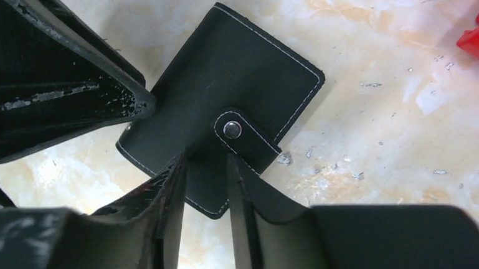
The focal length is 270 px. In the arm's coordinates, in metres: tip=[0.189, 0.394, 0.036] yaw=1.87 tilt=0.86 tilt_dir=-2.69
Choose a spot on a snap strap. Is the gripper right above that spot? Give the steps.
Snap strap: at (232, 129)
Where the gripper would land: (211, 155)
Offset right in the picture ≈ 0.013 m
Offset up in the picture ≈ 0.016 m
Picture right, in the arm's axes = (cos(yaw), sin(yaw)) = (cos(1.87), sin(1.87)) = (-0.295, 0.956)
Picture up, in the arm's axes = (-sin(yaw), cos(yaw)) = (-0.956, -0.295)
Move = offset right × picture right + offset up × picture up = 0.013 × (-0.295, 0.956) + 0.016 × (-0.956, -0.295) = (-0.019, 0.008) m
New position = tip + move = (0.189, 0.394) + (-0.019, 0.008) = (0.170, 0.402) m
Length of the move = √((-0.019)² + 0.008²) = 0.021 m
Lined up (within 0.02 m)? 0.021 ≥ 0.02, so no
